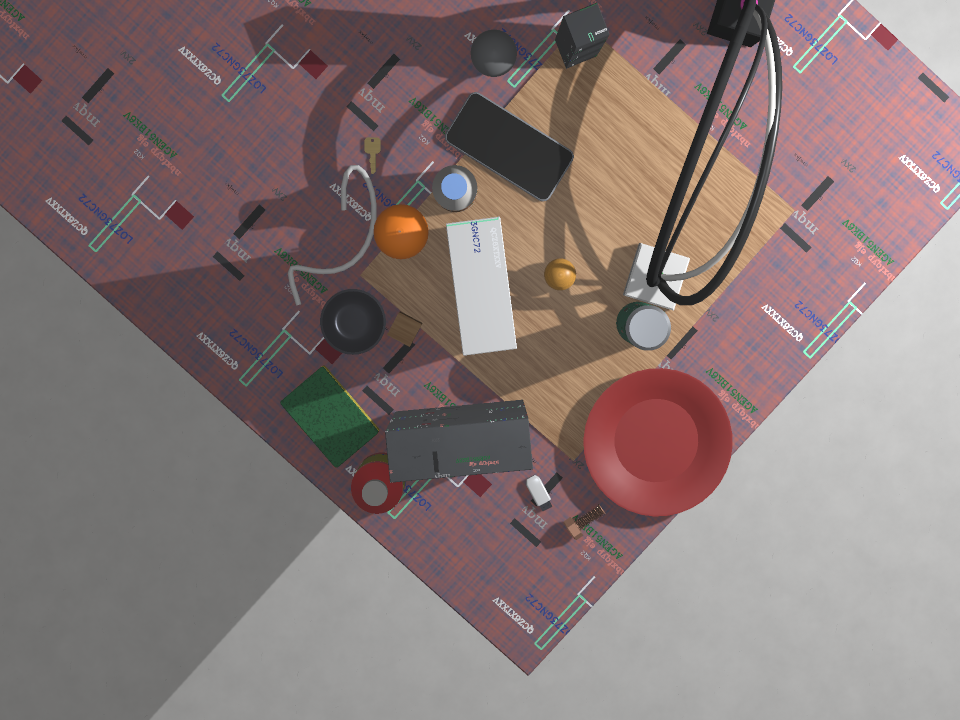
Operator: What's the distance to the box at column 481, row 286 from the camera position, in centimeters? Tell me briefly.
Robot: Maybe 173 cm.
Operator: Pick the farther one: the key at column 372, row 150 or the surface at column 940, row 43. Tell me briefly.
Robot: Probably the surface at column 940, row 43.
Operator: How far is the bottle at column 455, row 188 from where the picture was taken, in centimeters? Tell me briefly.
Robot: It's about 181 cm away.
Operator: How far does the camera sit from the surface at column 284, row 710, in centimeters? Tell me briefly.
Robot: About 289 cm.
